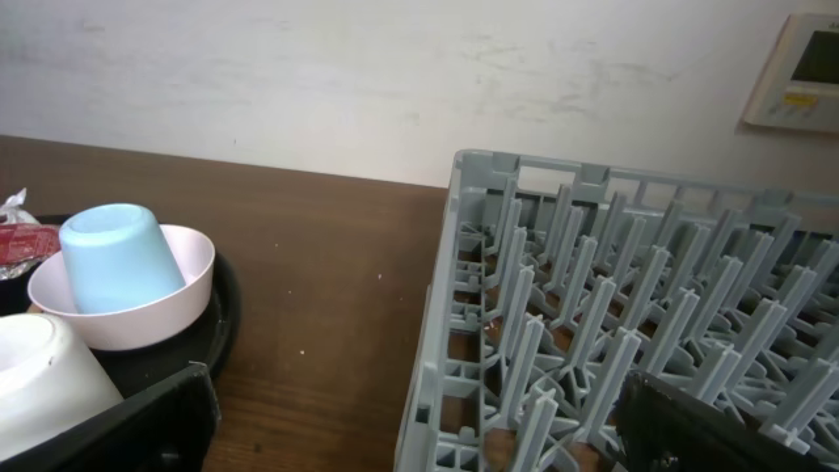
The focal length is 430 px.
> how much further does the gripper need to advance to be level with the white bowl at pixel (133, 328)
15.4cm along the approach axis.
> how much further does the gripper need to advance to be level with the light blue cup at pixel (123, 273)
17.4cm along the approach axis.
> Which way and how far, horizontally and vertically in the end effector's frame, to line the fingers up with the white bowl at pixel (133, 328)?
The sideways and vertical offset from the gripper's axis to the white bowl at pixel (133, 328) is 18.8cm left and 10.1cm down.
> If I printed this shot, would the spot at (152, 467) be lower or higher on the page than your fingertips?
The spot at (152, 467) is lower in the shot.
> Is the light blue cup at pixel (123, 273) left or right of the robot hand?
For the light blue cup at pixel (123, 273), it's left.
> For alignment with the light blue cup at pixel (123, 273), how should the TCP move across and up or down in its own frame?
The sideways and vertical offset from the gripper's axis to the light blue cup at pixel (123, 273) is 19.7cm left and 7.0cm down.
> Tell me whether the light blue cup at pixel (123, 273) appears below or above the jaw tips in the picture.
In the picture, the light blue cup at pixel (123, 273) is above the jaw tips.
